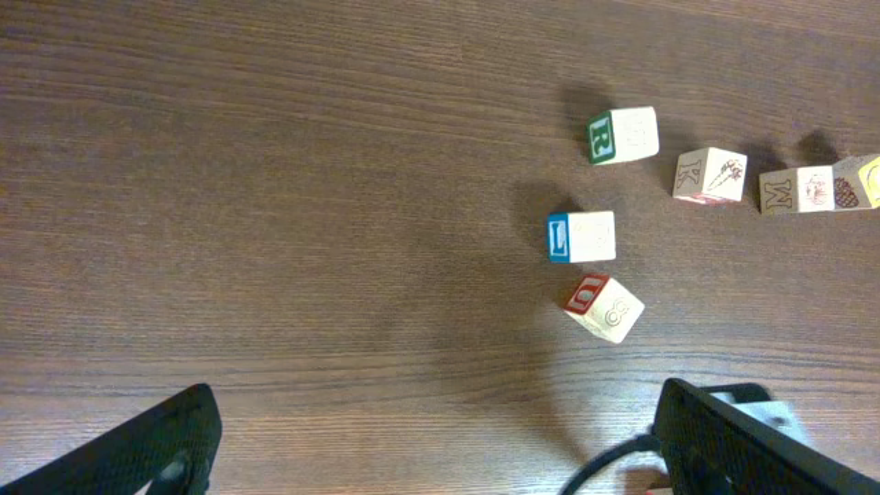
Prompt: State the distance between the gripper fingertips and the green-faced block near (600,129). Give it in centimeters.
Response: 24.3 centimeters

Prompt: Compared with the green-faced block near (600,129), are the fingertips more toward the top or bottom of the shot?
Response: bottom

